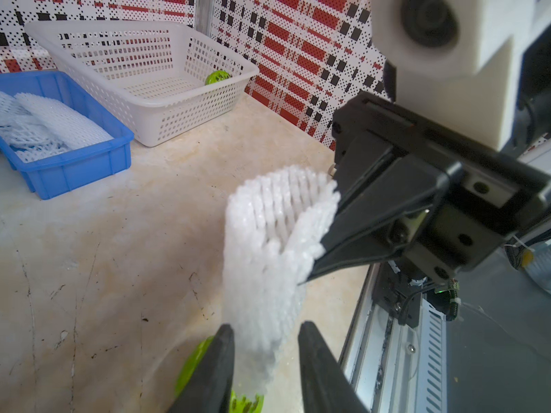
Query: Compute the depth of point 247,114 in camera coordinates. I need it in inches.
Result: Estimated at 24.0 inches.
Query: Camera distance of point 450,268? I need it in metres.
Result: Estimated at 0.130 metres.
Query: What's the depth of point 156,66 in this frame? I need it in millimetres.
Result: I'd estimate 564 millimetres.
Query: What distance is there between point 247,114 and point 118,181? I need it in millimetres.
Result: Looks like 368 millimetres.
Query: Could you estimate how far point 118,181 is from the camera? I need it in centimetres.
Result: Point 118,181 sits about 34.2 centimetres away.
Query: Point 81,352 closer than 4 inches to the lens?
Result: No.
